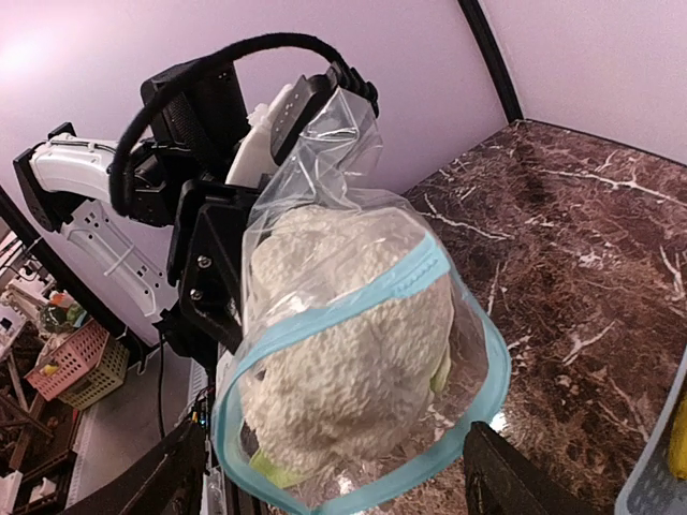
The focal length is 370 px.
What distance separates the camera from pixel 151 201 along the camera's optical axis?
0.267 meters

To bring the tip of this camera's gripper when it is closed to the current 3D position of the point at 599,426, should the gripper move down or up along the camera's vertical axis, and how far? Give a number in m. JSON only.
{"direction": "down", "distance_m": 0.090}

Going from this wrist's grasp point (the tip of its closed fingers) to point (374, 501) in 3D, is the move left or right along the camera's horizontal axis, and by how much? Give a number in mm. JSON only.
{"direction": "right", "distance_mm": 19}

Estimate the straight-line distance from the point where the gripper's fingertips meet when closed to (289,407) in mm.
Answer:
27

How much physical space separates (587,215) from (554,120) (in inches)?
13.33

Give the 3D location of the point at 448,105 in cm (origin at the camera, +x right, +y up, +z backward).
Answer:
(24.2, 32.1, -70.3)

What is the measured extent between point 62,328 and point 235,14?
72.6 centimetres

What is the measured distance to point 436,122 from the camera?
0.712 metres

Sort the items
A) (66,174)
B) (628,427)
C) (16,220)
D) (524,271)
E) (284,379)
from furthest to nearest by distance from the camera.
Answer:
(16,220) > (524,271) > (66,174) > (628,427) > (284,379)

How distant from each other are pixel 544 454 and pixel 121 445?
0.670m

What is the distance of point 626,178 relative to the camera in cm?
40.4

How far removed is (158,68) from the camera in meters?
0.531

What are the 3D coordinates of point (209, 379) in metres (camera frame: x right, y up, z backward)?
(-0.204, -0.200, -0.563)

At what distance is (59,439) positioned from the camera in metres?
2.321

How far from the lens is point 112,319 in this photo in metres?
0.706

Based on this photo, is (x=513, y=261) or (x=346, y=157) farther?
(x=513, y=261)

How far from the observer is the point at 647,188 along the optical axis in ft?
1.207

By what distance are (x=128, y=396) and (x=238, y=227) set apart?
2.307 feet

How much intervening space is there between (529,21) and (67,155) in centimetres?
74.7

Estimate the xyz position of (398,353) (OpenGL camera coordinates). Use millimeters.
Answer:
(21, -31, -115)

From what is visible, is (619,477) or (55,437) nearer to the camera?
(619,477)

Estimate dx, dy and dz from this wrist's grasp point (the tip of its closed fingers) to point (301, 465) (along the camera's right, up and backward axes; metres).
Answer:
(-0.013, -0.031, -0.038)

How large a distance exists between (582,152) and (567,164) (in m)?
0.042

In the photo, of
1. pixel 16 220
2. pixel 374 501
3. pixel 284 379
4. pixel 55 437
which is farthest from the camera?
pixel 55 437

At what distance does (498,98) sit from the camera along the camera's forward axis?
0.724m

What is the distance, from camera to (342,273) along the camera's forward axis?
0.117 m

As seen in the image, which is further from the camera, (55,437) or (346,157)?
(55,437)
